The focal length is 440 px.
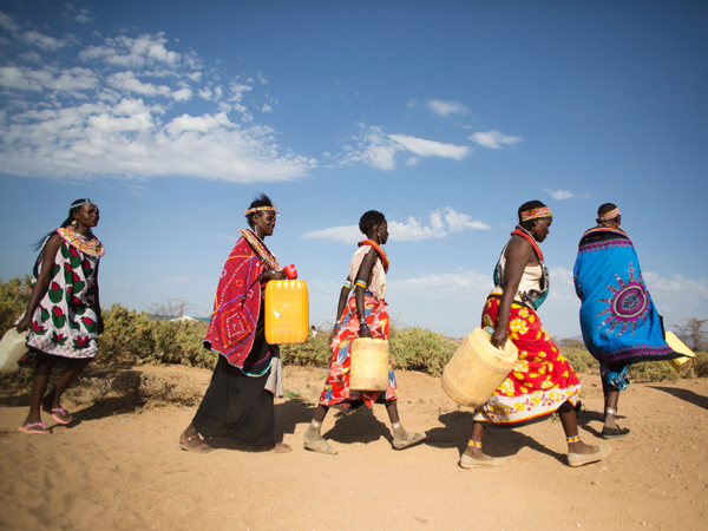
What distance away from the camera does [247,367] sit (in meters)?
3.91

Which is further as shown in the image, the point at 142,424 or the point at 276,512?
the point at 142,424

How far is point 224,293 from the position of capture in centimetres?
390

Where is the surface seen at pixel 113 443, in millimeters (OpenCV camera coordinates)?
(-2102, 1554, 3844)

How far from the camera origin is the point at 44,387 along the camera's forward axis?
3961mm

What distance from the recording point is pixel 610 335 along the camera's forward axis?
162 inches

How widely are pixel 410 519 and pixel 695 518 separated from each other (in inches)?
67.7

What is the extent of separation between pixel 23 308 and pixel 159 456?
3.75 meters

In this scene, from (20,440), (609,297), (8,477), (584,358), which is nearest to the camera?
(8,477)

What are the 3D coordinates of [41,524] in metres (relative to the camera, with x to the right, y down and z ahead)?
(-1.58, 1.31, 2.23)

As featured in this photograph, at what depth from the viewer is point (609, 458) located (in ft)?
11.9

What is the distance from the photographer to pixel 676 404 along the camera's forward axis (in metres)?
5.65

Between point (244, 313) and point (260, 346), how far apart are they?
1.14 ft

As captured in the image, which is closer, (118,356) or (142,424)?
(142,424)

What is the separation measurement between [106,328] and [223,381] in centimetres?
439

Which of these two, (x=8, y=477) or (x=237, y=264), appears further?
(x=237, y=264)

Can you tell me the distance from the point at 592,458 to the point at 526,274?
1528 millimetres

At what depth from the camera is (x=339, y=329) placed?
4.25 metres

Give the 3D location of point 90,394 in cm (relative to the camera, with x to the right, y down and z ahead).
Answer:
(-308, 151, 512)

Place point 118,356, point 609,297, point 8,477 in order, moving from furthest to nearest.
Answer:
point 118,356
point 609,297
point 8,477

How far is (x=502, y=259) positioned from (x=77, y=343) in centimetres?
398

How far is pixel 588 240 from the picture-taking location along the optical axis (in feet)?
14.6

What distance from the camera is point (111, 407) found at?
5.18m
